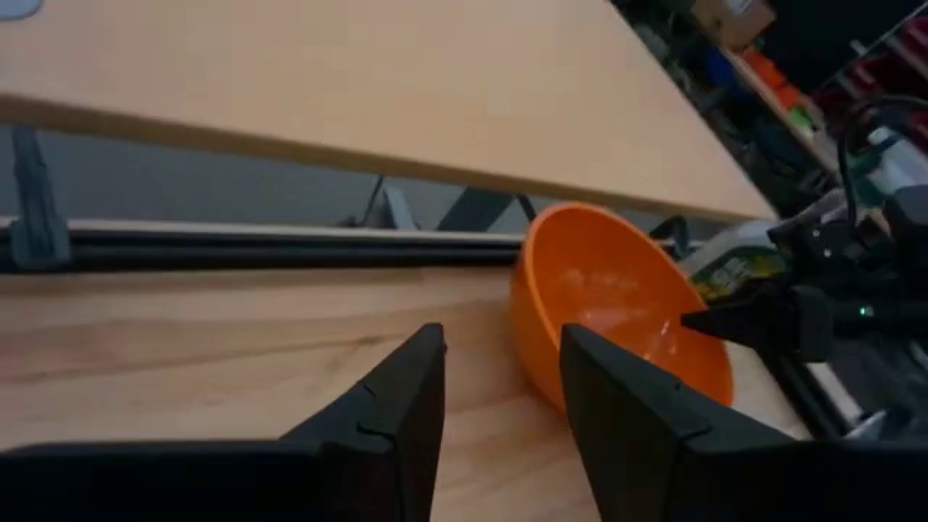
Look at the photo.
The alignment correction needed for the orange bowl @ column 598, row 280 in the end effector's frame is 118 mm right and 118 mm down.
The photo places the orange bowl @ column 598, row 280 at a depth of 468 mm.
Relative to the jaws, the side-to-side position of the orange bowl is 118 mm right.
